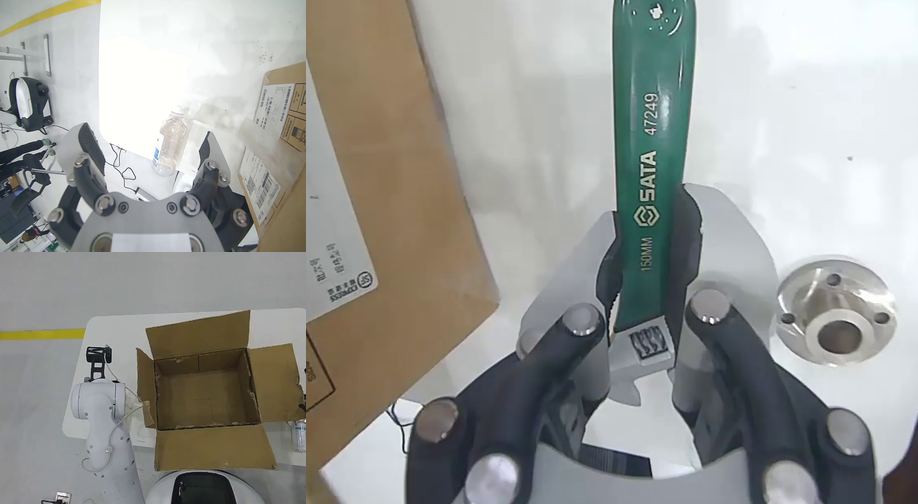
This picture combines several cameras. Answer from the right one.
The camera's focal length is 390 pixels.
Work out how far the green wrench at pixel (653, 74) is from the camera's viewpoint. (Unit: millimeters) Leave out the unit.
99
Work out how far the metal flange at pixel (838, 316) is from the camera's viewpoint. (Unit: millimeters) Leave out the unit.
167
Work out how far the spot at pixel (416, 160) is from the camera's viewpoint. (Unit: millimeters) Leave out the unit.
206
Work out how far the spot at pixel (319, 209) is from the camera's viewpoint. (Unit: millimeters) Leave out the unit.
162
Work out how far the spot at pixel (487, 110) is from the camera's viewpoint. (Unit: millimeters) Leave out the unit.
208
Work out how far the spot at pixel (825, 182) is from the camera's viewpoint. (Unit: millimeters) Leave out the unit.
161
